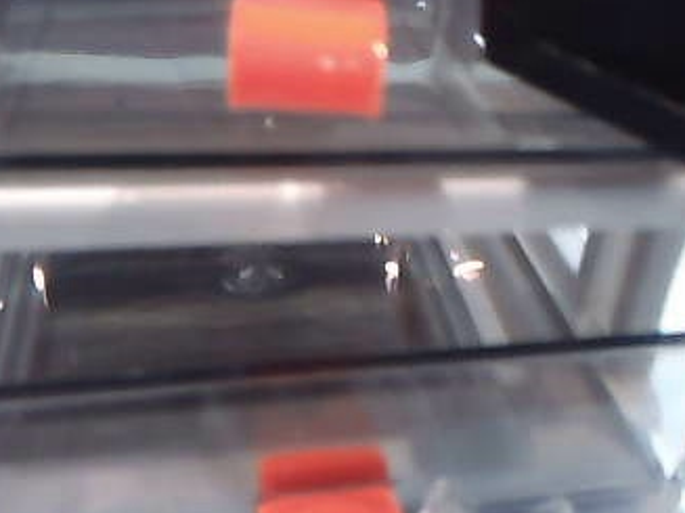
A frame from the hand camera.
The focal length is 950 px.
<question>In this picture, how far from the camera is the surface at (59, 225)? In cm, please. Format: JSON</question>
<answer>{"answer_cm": 9.1}</answer>
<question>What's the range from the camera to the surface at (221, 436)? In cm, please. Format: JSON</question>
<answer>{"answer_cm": 10.7}</answer>
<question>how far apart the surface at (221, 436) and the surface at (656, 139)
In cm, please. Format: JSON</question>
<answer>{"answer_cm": 5.7}</answer>
